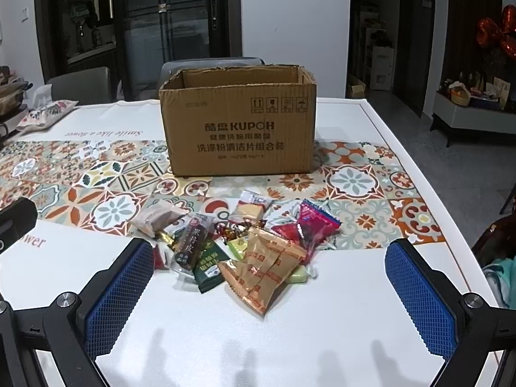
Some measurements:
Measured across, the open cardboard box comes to 23.1cm.
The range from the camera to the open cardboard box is 41.6cm.
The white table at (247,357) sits 20.6cm from the camera.
